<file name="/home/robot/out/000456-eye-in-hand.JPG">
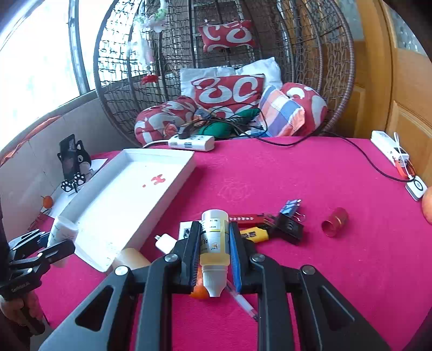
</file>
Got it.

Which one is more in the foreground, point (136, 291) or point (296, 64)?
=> Point (136, 291).
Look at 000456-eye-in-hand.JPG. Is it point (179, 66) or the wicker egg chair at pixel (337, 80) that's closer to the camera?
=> The wicker egg chair at pixel (337, 80).
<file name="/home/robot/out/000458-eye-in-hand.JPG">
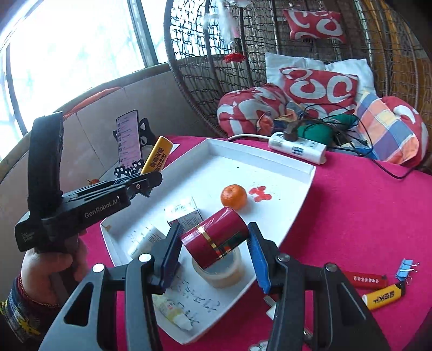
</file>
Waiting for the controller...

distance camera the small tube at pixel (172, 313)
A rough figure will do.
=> About 14 centimeters.
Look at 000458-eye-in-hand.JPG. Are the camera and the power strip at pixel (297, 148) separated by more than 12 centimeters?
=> Yes.
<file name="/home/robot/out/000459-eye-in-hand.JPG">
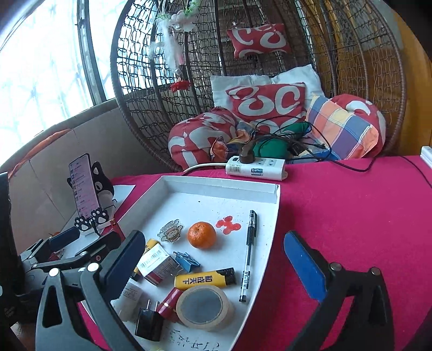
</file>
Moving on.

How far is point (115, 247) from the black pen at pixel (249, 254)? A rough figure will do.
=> About 17 centimeters.
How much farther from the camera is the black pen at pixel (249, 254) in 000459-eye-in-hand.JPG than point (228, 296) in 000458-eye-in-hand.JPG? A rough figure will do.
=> 4 centimeters.
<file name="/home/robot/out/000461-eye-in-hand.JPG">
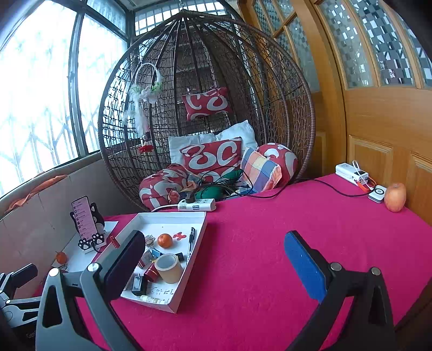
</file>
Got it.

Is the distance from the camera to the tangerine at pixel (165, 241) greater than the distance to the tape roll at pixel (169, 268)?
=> Yes.
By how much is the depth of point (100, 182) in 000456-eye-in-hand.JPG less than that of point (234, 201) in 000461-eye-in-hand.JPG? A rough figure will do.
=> 20 centimeters.
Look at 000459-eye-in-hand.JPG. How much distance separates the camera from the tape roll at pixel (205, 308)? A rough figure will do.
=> About 13 centimeters.
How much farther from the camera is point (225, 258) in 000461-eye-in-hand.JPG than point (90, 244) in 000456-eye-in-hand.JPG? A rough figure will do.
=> 10 centimeters.
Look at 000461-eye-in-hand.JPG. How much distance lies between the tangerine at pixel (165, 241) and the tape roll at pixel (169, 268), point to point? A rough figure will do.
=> About 12 centimeters.
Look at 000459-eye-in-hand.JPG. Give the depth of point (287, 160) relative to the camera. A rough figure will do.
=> About 42 centimeters.
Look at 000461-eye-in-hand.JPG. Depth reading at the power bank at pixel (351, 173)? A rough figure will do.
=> About 48 centimeters.
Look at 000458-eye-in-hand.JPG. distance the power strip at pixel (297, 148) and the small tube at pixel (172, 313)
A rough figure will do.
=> About 35 centimeters.
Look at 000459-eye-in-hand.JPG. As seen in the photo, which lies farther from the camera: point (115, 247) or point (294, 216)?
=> Point (294, 216).
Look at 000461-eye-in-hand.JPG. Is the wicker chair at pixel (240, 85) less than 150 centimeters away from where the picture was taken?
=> Yes.
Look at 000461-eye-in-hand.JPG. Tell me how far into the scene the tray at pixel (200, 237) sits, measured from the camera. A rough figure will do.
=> About 40 centimeters.
